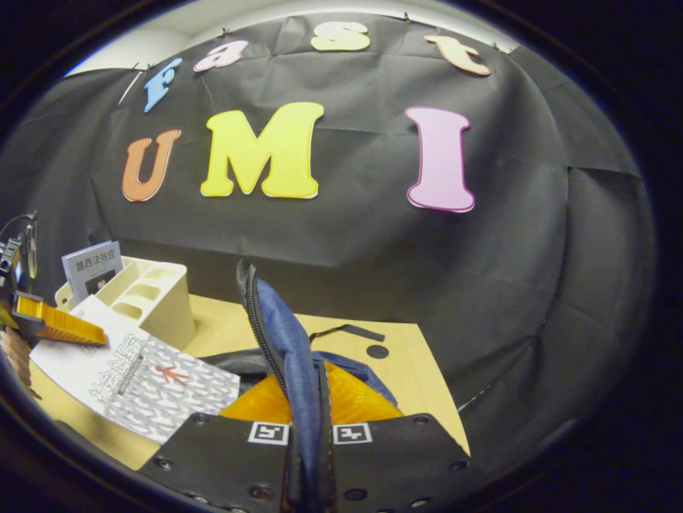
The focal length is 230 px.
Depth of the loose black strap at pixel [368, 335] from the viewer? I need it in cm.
58 centimeters
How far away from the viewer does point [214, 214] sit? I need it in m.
0.58 meters
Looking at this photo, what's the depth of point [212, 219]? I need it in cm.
58 centimeters
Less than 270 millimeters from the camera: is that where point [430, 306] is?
nope
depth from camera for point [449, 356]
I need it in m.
0.59 meters
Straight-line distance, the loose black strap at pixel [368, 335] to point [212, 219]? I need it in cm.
56 centimeters
